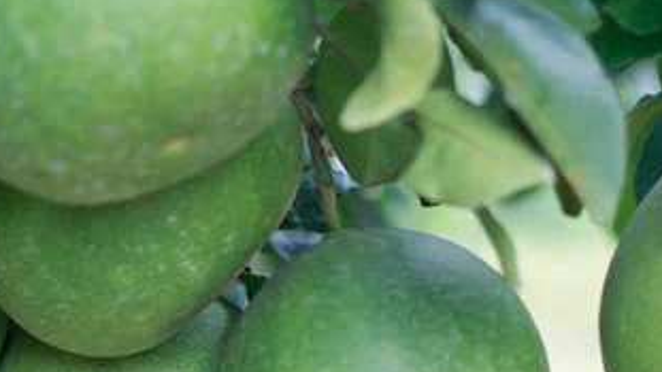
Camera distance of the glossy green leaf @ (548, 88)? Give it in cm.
Roughly 79.8 centimetres
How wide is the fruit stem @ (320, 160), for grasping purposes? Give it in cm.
Roughly 0.8 centimetres
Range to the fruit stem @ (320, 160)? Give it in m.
Roughly 1.000 metres
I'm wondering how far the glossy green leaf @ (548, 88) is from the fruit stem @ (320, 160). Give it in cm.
Roughly 21.5 centimetres
